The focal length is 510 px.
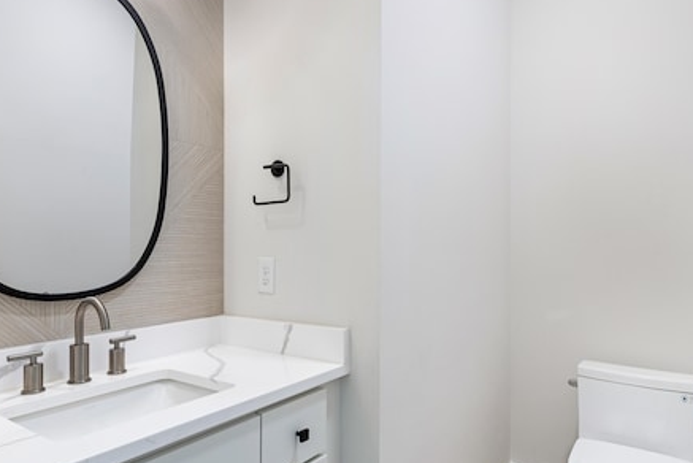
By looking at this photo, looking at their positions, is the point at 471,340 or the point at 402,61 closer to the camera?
the point at 402,61

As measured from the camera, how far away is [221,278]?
5.75 ft

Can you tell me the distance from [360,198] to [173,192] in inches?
24.2

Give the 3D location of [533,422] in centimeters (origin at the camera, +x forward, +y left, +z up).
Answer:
(238, -87, -89)

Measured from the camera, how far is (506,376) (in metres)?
2.39

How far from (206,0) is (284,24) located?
329mm

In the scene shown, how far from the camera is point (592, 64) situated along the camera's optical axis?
2255mm

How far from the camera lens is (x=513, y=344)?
243 centimetres

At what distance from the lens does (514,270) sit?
2.43 m

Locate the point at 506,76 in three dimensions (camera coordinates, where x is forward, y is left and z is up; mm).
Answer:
(2393, -739, 714)

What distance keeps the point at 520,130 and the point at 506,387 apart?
3.94 ft

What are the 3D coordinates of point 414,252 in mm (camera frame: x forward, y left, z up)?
(1582, -210, -67)

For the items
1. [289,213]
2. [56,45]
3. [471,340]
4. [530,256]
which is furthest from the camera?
[530,256]

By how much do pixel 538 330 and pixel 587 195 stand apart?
2.11ft

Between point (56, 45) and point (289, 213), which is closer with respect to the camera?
point (56, 45)

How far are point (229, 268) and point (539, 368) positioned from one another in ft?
4.98

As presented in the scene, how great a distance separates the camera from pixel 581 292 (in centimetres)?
227

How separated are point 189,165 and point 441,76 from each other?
0.90 m

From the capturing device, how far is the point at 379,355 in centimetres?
141

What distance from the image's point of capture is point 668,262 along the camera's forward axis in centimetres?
209

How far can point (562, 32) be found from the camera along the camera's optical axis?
2323 millimetres

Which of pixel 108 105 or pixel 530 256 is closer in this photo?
pixel 108 105

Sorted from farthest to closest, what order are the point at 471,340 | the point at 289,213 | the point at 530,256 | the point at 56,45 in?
the point at 530,256 > the point at 471,340 > the point at 289,213 > the point at 56,45
